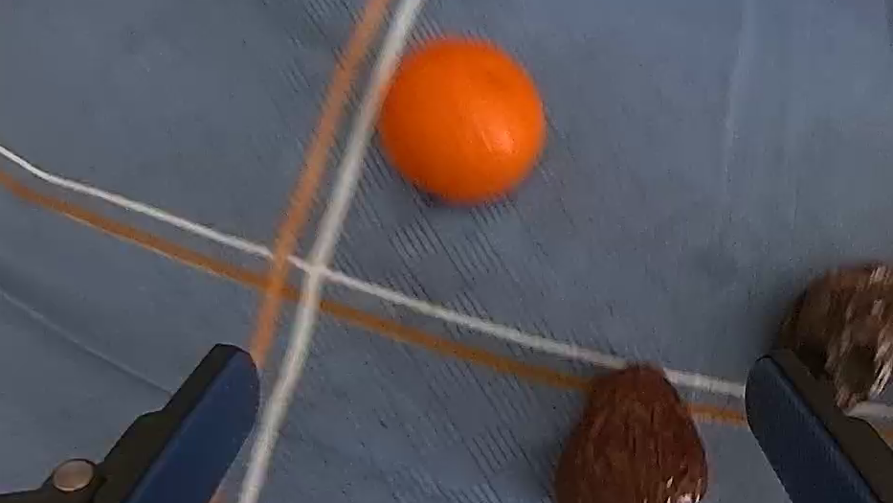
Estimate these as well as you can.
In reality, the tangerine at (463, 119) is 38 mm wide.
